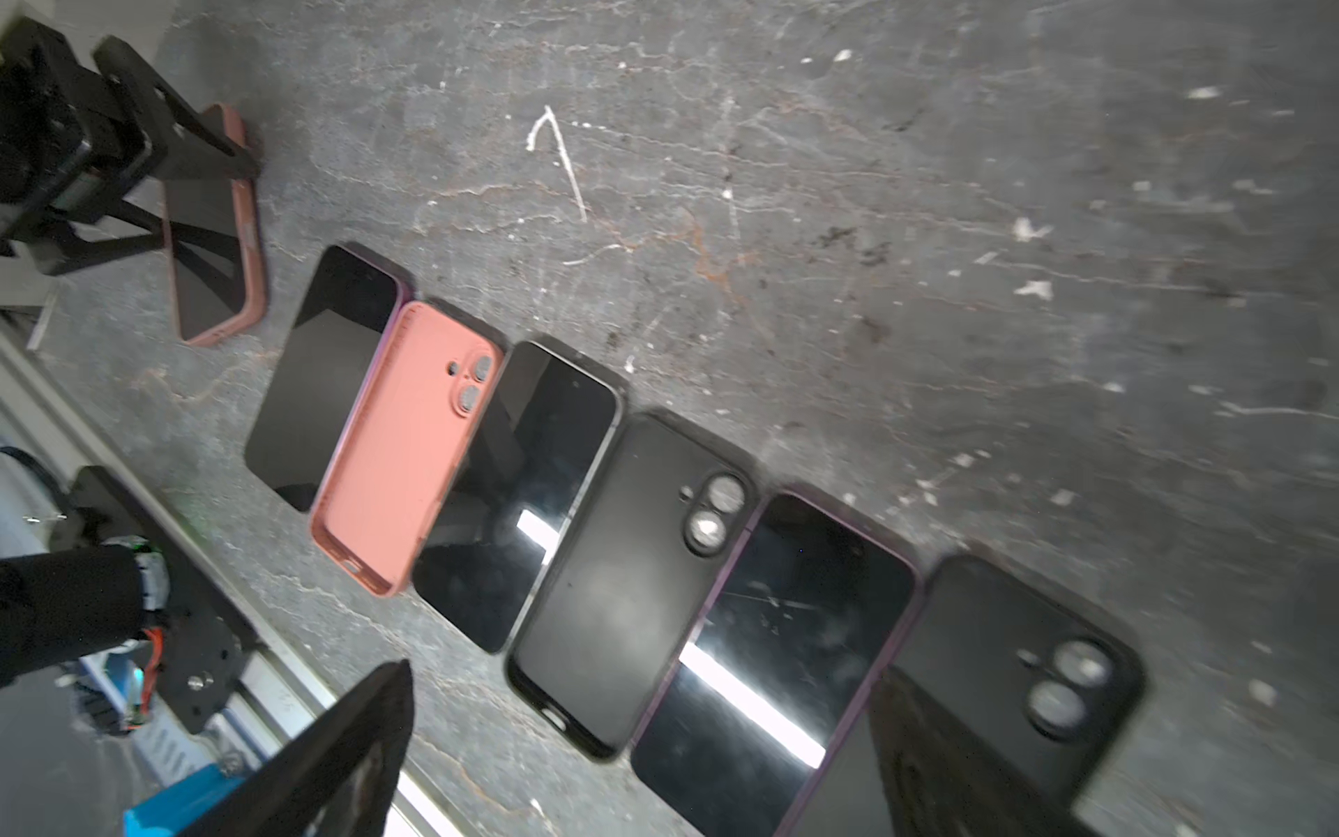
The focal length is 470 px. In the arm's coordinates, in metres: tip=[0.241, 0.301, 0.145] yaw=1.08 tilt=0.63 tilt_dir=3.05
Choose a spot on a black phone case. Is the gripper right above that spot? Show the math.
Black phone case: at (625, 588)
Spot straight below the gripper: (713, 563)
Gap right in the picture ≈ -0.044 m
Gap up in the picture ≈ -0.012 m
Picture right, in the arm's axes = (cos(yaw), sin(yaw)) = (cos(1.08), sin(1.08)) = (0.471, 0.882)
Picture up, in the arm's axes = (-sin(yaw), cos(yaw)) = (-0.882, 0.471)
Move = gap right · picture right + gap up · picture up = -0.044 · (0.471, 0.882) + (-0.012) · (-0.882, 0.471) = (-0.010, -0.044) m
Target = tip + move = (0.241, 0.301) + (-0.010, -0.044) = (0.231, 0.257) m
Distance to move = √((-0.010)² + (-0.044)²) = 0.045 m
Lined up (within 0.02 m)? 0.045 ≥ 0.02, so no
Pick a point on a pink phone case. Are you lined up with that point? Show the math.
Pink phone case: at (411, 425)
Spot straight below the gripper: (713, 563)
Gap right in the picture ≈ -0.172 m
Gap up in the picture ≈ 0.067 m
Picture right, in the arm's axes = (cos(yaw), sin(yaw)) = (cos(1.08), sin(1.08)) = (0.471, 0.882)
Picture up, in the arm's axes = (-sin(yaw), cos(yaw)) = (-0.882, 0.471)
Move = gap right · picture right + gap up · picture up = -0.172 · (0.471, 0.882) + 0.067 · (-0.882, 0.471) = (-0.140, -0.120) m
Target = tip + move = (0.241, 0.301) + (-0.140, -0.120) = (0.101, 0.181) m
Distance to move = √((-0.140)² + (-0.120)²) = 0.184 m
Lined up (within 0.02 m)? 0.184 ≥ 0.02, so no
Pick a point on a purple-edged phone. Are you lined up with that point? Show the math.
Purple-edged phone: at (783, 658)
Spot straight below the gripper: (713, 563)
Gap right in the picture ≈ 0.031 m
Gap up in the picture ≈ -0.037 m
Picture right, in the arm's axes = (cos(yaw), sin(yaw)) = (cos(1.08), sin(1.08)) = (0.471, 0.882)
Picture up, in the arm's axes = (-sin(yaw), cos(yaw)) = (-0.882, 0.471)
Move = gap right · picture right + gap up · picture up = 0.031 · (0.471, 0.882) + (-0.037) · (-0.882, 0.471) = (0.047, 0.010) m
Target = tip + move = (0.241, 0.301) + (0.047, 0.010) = (0.288, 0.311) m
Distance to move = √(0.047² + 0.010²) = 0.048 m
Lined up (within 0.02 m)? 0.048 ≥ 0.02, so no
